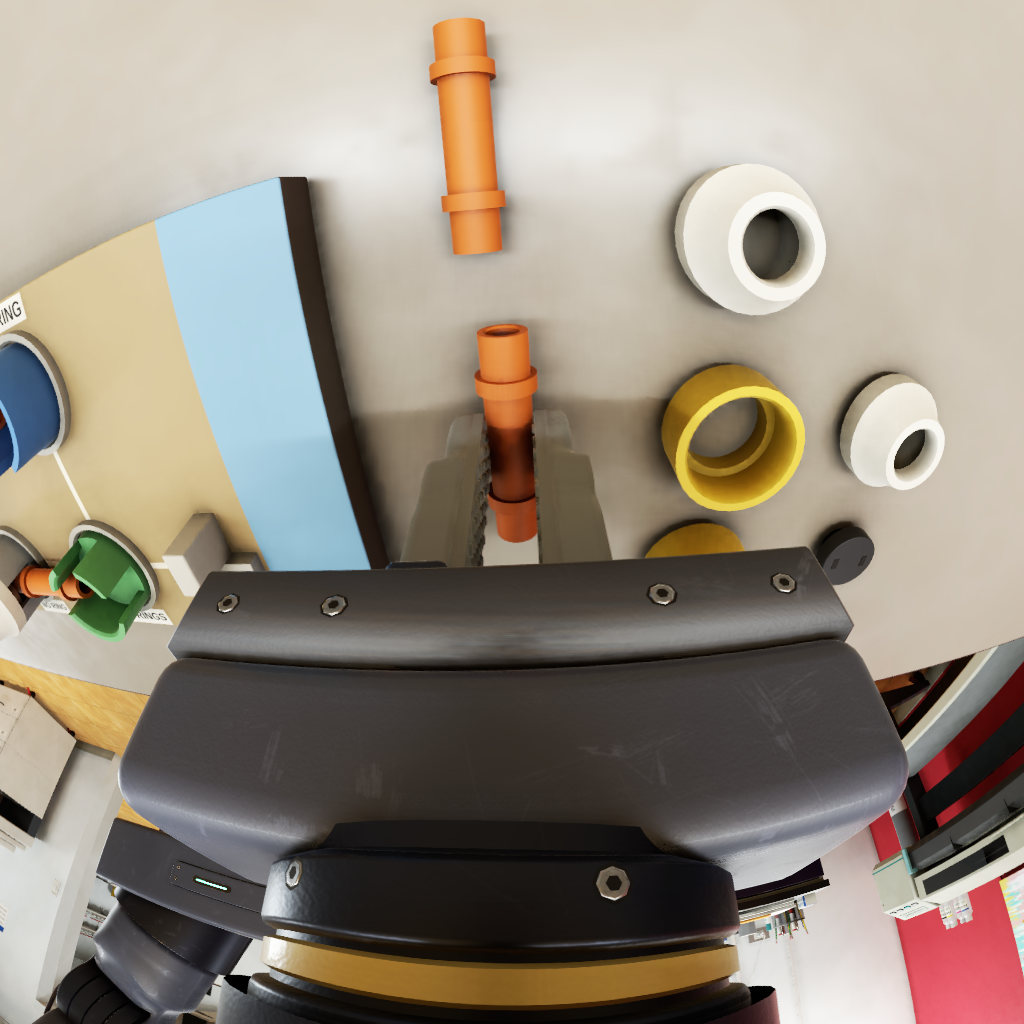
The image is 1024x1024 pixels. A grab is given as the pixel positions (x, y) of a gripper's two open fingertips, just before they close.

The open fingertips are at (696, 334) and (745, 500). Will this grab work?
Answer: Yes

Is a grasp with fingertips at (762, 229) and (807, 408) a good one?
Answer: No

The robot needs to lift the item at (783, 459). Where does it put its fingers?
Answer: [[649, 481], [794, 368]]

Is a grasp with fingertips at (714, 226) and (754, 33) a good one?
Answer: No

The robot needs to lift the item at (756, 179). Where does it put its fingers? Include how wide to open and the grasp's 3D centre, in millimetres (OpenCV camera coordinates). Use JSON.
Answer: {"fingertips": [[715, 336], [756, 136]], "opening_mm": 71, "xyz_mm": [73, -88, 131]}

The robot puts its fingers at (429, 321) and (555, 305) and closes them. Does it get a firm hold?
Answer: No

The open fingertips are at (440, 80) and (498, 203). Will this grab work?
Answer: No

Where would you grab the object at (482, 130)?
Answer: [[408, 145], [532, 132]]

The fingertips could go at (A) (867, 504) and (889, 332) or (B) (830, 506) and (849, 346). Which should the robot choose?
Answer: A

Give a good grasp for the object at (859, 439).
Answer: [[832, 487], [925, 359]]

